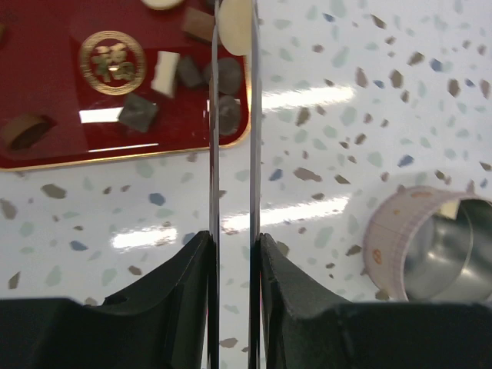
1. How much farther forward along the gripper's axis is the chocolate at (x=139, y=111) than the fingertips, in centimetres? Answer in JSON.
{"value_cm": 14}
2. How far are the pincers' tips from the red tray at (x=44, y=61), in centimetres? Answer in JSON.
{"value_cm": 24}
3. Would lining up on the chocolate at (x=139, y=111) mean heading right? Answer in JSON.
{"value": false}
